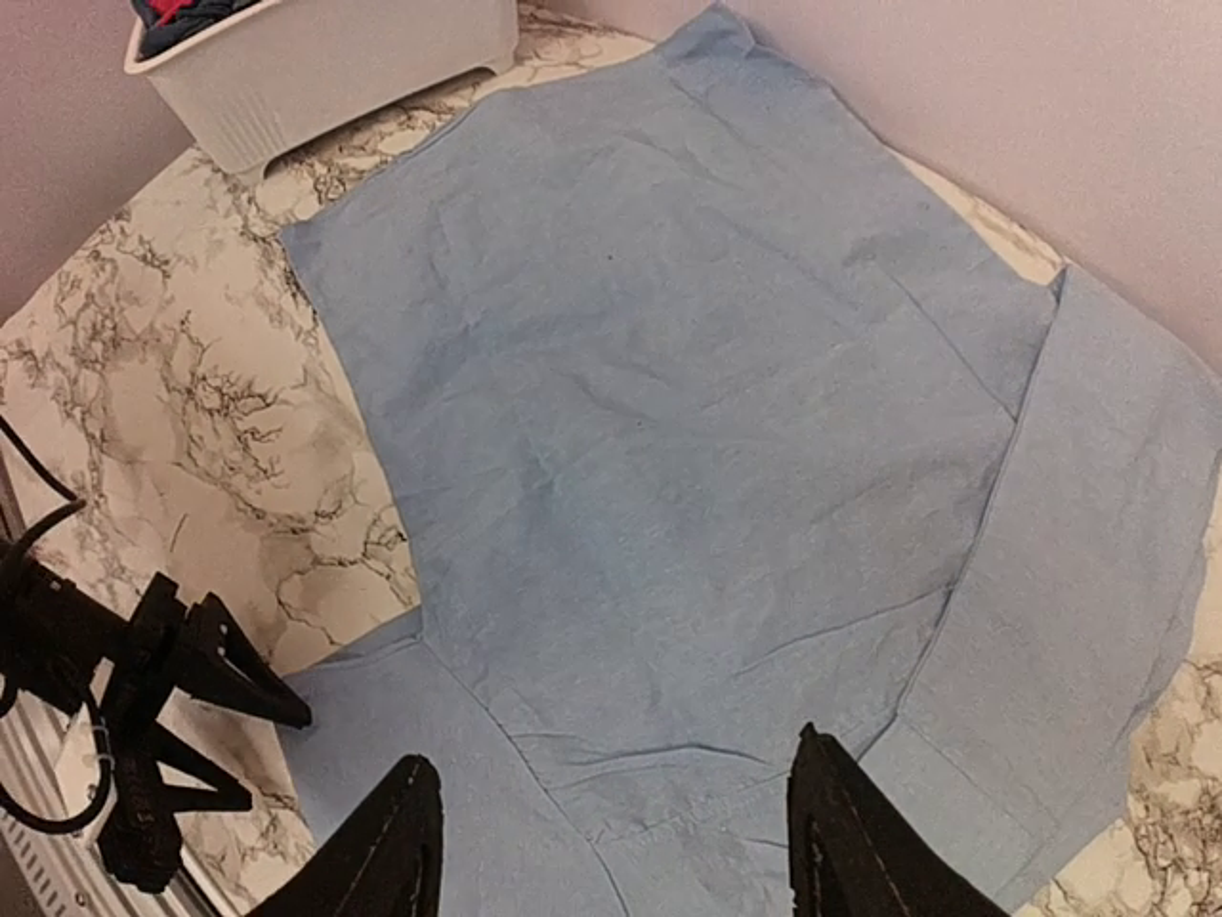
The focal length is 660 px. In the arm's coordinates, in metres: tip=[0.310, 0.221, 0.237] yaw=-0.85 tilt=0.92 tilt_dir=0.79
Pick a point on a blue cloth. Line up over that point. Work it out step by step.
Blue cloth: at (736, 482)
Spot straight below the gripper: (639, 767)
Gap right in the image ~ 0.057 m
Gap up in the image ~ 0.148 m
Image right, in the arm's axes = (cos(yaw), sin(yaw)) = (cos(-0.85), sin(-0.85)) = (0.660, -0.751)
Image up, in the arm's axes = (-sin(yaw), cos(yaw)) = (0.751, 0.660)
Move = gap right * image right + gap up * image up = 0.057 * (0.660, -0.751) + 0.148 * (0.751, 0.660) = (0.149, 0.055) m
Target = tip + move = (0.310, 0.221) + (0.149, 0.055) = (0.459, 0.276) m
Distance to move = sqrt(0.149**2 + 0.055**2) = 0.159 m
Already lined up (within 0.02 m)? 0.159 >= 0.02, so no
